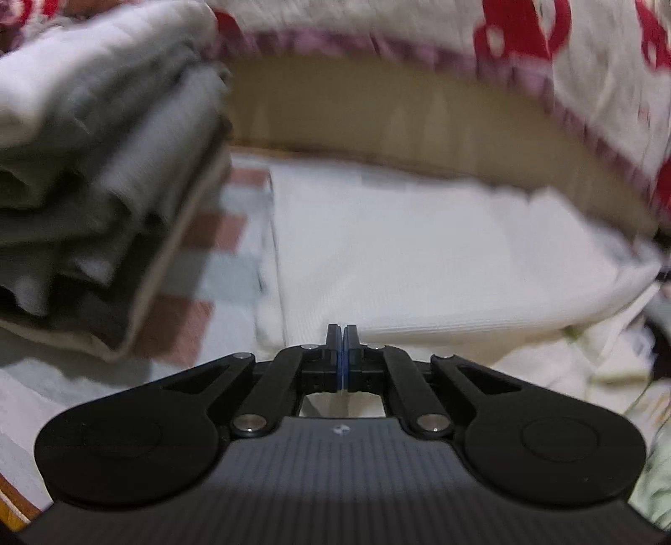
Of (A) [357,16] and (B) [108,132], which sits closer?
(B) [108,132]

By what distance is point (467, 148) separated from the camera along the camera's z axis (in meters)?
0.51

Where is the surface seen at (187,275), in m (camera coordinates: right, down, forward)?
(-0.136, 0.011, 0.262)

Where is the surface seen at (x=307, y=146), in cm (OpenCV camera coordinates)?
(-5.0, -18.7, 48.4)

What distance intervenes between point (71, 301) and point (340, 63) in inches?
18.67

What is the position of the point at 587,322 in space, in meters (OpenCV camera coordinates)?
(0.257, 0.062, 0.244)

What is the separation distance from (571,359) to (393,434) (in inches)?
10.48

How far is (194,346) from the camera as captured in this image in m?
0.21

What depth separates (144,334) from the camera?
0.21 metres

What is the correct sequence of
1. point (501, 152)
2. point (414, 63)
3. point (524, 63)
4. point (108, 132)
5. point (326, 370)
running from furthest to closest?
point (501, 152) → point (414, 63) → point (524, 63) → point (108, 132) → point (326, 370)

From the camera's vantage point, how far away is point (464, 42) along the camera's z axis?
36.9 centimetres

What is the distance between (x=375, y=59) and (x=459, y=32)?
146 mm

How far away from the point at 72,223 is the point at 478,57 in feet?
1.76

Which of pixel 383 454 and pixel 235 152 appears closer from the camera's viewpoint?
pixel 383 454

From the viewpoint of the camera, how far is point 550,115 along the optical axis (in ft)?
1.41

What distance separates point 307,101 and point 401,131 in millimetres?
169

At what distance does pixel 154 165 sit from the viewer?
6.32 inches

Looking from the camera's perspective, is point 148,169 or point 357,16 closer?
point 148,169

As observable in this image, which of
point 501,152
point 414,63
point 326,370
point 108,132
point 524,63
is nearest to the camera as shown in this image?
point 326,370

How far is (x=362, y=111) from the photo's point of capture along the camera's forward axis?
1.582ft

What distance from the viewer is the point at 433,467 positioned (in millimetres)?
47

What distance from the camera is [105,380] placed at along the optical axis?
0.576 feet

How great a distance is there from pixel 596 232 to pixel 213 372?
24.67 inches
